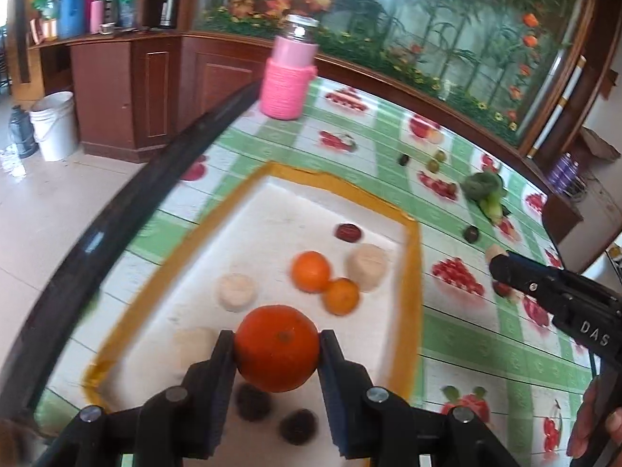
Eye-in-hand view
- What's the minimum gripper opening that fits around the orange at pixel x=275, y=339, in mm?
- The width across the orange at pixel x=275, y=339 works out to 32 mm.
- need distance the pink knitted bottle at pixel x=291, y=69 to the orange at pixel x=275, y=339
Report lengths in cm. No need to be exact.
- Between the pink knitted bottle at pixel x=291, y=69 and the orange at pixel x=275, y=339, the distance is 43 cm.
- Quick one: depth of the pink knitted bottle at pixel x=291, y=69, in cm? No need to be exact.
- The camera is separated from the pink knitted bottle at pixel x=291, y=69 by 38 cm.
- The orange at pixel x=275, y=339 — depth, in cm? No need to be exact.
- In camera coordinates, the orange at pixel x=275, y=339 has a depth of 10 cm.
